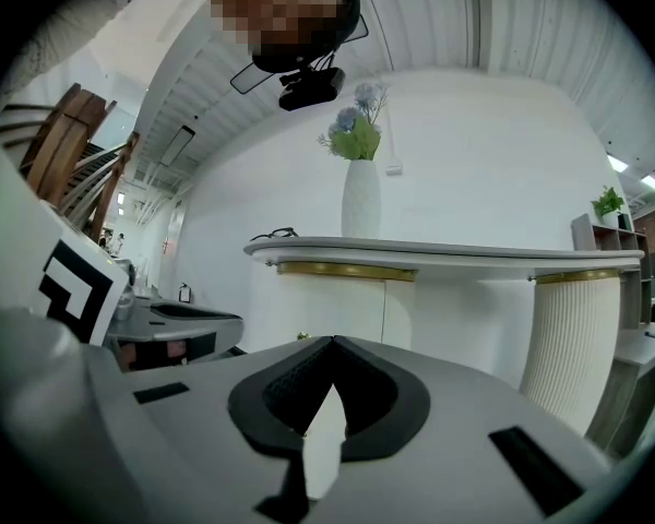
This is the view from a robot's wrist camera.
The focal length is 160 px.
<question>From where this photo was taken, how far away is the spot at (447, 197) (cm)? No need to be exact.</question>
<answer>about 67 centimeters</answer>
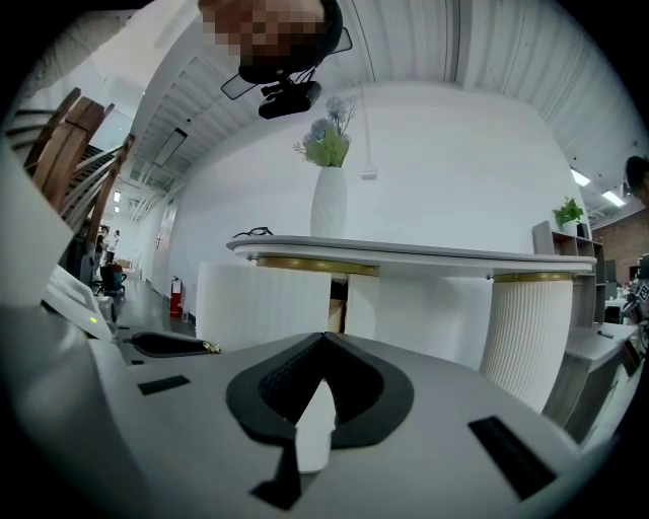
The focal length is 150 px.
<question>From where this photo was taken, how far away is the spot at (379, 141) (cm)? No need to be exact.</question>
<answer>about 87 centimeters</answer>
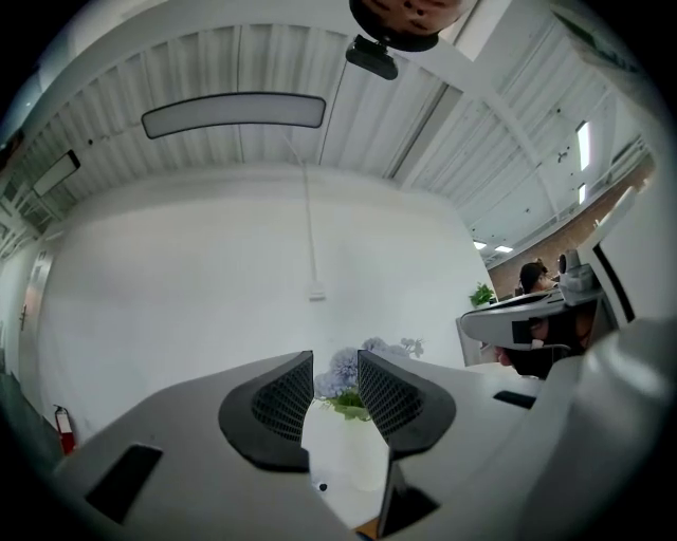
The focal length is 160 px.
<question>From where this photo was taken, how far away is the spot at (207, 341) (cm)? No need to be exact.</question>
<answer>about 61 centimeters</answer>
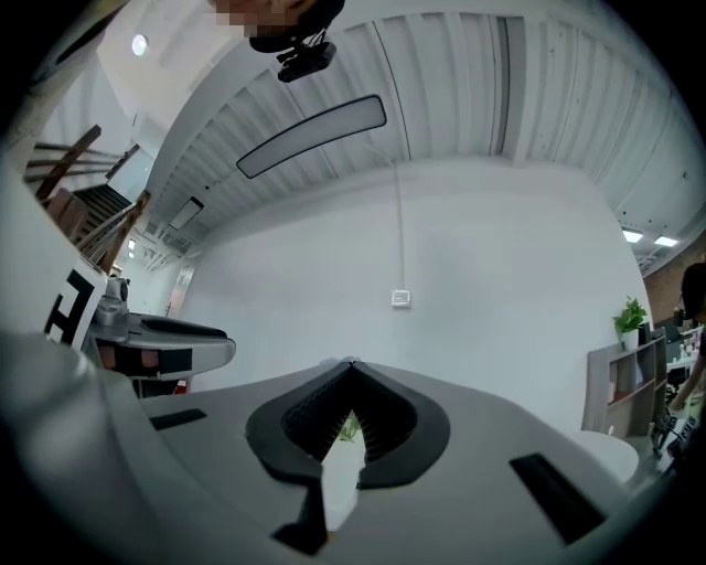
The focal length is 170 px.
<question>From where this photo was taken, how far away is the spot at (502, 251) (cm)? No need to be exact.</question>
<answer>about 72 centimeters</answer>
